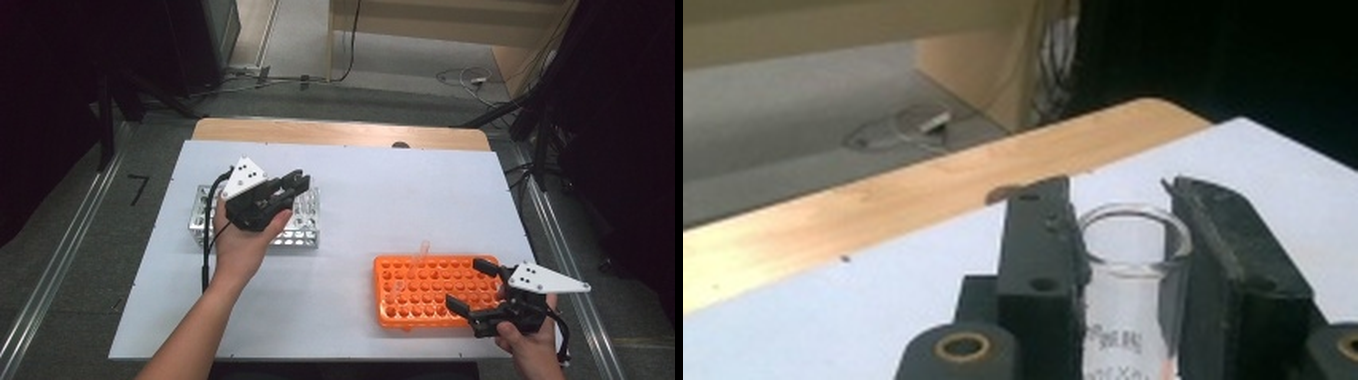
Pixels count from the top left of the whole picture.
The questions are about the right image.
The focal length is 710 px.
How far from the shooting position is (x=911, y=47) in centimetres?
255.2

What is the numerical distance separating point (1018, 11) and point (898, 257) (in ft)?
5.271

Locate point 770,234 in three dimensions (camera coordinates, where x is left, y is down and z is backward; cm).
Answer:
(16.2, 2.9, -46.7)

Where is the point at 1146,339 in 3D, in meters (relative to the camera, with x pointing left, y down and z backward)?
(-0.016, 0.019, -0.090)

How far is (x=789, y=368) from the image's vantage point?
341 mm

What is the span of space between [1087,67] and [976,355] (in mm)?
1523

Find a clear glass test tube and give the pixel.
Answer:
(1126, 329)

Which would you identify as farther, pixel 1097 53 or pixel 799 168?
pixel 799 168

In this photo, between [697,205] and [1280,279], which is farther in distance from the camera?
[697,205]

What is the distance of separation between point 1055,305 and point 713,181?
184.0 cm

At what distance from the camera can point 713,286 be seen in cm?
41.8

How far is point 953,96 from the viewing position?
7.570 ft

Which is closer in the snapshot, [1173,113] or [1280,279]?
[1280,279]

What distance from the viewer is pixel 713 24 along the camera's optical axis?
1.510 meters

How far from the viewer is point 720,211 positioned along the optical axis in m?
1.650

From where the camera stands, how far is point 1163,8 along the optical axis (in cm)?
147.5

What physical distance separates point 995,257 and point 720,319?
0.156 metres

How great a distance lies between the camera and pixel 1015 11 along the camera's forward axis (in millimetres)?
1949
